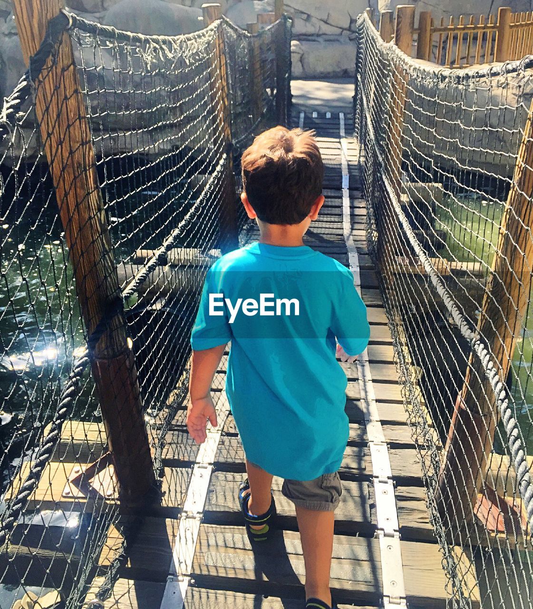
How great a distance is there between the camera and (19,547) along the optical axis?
2.62m

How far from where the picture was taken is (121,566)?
2.18 meters

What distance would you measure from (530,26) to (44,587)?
459 inches

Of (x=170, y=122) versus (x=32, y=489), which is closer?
(x=32, y=489)

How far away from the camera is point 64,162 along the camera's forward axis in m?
1.69

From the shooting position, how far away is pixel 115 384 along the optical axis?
211 centimetres

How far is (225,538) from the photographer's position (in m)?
2.29

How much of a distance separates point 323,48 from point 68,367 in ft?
41.3

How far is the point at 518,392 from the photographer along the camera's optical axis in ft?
19.4

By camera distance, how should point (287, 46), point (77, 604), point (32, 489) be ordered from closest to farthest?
point (32, 489), point (77, 604), point (287, 46)

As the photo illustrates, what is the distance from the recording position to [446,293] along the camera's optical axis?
2342 mm

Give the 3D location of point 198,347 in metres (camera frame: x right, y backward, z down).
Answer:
(-0.20, -1.68, 0.13)

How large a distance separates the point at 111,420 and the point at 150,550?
563 mm

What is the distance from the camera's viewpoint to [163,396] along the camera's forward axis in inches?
115

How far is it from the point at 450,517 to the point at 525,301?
1052 millimetres

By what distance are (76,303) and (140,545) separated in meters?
4.85

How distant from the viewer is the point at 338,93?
41.9 feet

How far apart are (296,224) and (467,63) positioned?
10.3m

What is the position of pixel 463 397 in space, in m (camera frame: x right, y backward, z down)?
(0.77, -2.16, 0.36)

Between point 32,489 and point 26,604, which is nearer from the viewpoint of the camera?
point 32,489

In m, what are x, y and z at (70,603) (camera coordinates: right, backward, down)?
(-0.72, -2.03, 1.09)

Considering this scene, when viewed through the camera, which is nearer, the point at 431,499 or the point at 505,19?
the point at 431,499

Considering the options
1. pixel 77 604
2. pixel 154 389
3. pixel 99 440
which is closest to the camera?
pixel 77 604
